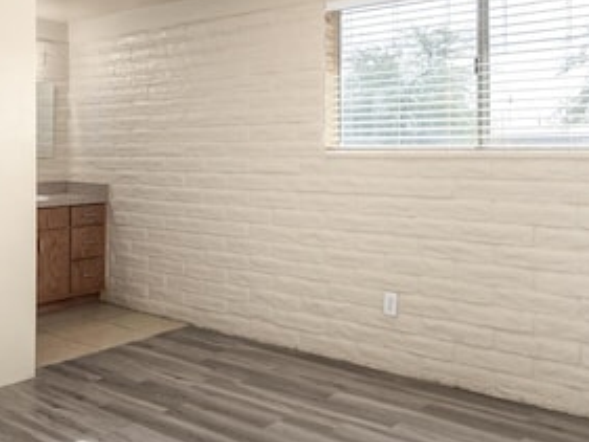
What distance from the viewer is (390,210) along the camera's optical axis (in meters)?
3.87

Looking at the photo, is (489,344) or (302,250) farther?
(302,250)

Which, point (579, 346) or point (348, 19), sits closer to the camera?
point (579, 346)

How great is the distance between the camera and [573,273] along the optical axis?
3254 millimetres

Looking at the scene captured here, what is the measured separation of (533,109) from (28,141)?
2.70m

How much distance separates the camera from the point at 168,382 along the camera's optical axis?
3.75 metres

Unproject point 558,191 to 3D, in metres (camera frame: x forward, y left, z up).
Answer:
(3.27, -1.29, 0.15)

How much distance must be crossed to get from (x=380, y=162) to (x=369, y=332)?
1.00m

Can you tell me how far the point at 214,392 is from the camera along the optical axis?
11.8 ft

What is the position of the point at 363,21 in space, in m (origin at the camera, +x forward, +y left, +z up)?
(3.97, -0.42, 1.22)

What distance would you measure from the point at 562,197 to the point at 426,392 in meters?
1.23

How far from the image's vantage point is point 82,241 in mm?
5379

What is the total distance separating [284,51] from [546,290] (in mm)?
2149

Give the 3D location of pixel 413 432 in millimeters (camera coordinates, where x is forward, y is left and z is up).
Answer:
(3120, -536, -940)

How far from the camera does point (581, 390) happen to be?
329 cm

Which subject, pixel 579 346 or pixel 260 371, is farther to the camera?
pixel 260 371

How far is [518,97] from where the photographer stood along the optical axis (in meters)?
3.38

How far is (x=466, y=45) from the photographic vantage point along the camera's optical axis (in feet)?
11.6

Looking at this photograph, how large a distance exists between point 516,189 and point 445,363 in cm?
103

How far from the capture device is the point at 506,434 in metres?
3.10

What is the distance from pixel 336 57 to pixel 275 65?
43cm
